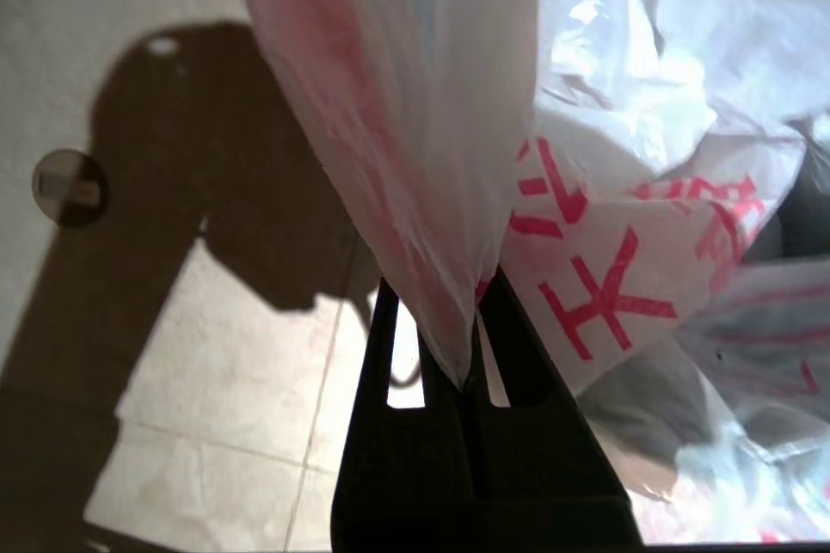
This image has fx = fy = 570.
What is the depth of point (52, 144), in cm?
43.8
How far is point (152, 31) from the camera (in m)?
0.411
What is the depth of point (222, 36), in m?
0.407
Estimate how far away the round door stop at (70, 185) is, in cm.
45.0
